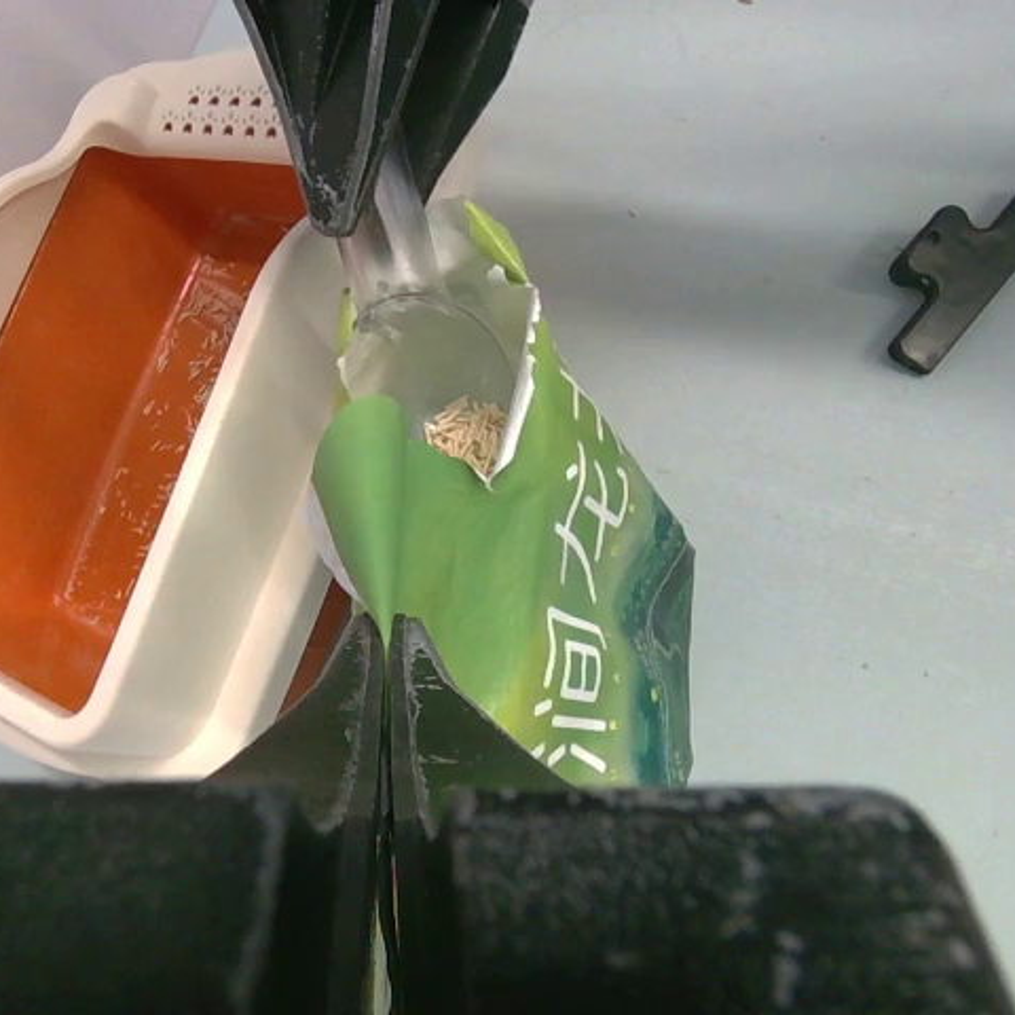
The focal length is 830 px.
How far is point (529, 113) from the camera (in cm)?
51.0
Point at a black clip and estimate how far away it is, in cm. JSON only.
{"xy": [956, 263], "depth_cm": 37.4}
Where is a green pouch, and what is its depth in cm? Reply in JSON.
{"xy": [544, 571], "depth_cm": 20.1}
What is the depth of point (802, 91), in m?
0.440
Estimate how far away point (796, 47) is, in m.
0.447
